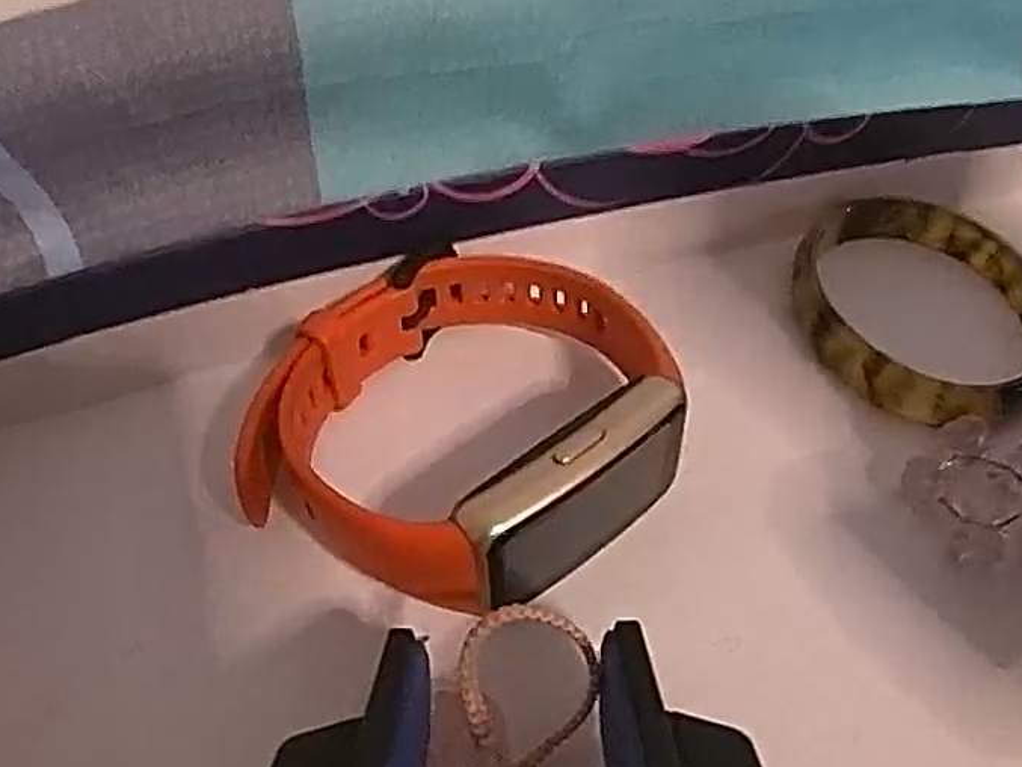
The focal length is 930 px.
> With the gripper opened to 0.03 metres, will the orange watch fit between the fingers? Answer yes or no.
no
